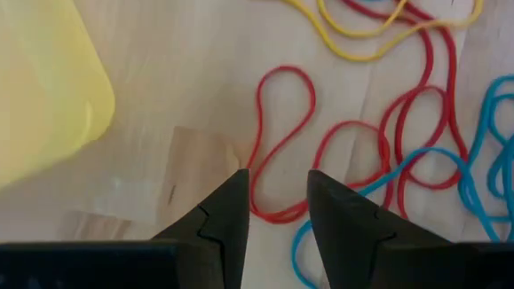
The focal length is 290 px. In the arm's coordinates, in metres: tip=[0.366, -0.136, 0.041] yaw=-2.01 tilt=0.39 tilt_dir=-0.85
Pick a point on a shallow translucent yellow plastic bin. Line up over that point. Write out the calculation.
Shallow translucent yellow plastic bin: pixel (41, 99)
Spot straight below the gripper: (265, 172)
Error right in the picture ≈ -0.100 m
Error up in the picture ≈ 0.034 m
Picture right, in the arm's axes = (cos(yaw), sin(yaw)) = (cos(-2.01), sin(-2.01)) = (-0.425, -0.905)
Picture up, in the arm's axes = (-sin(yaw), cos(yaw)) = (0.905, -0.425)
Move = error right × picture right + error up × picture up = -0.100 × (-0.425, -0.905) + 0.034 × (0.905, -0.425) = (0.073, 0.076) m
Goal = tip + move = (0.366, -0.136) + (0.073, 0.076) = (0.439, -0.060) m
Distance to move = √(0.073² + 0.076²) = 0.105 m
Lined up to begin with (within 0.02 m)? 0.105 ≥ 0.02, so no
